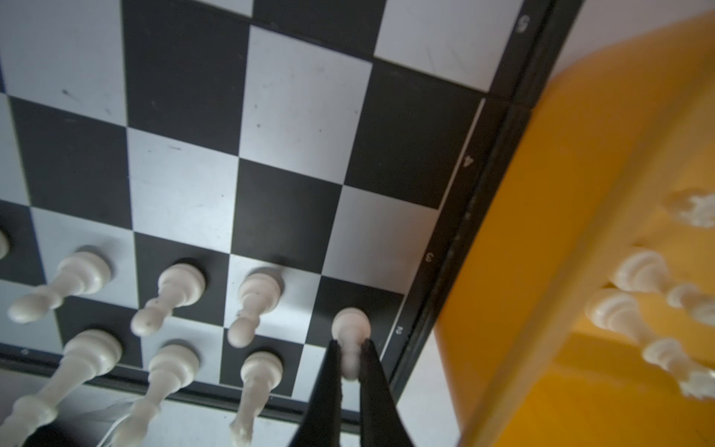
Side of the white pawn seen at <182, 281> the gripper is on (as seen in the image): right
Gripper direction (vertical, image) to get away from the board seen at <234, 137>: down.
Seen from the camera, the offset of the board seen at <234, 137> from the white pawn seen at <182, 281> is 2.5 centimeters right, 4.7 centimeters up and 1.2 centimeters back.
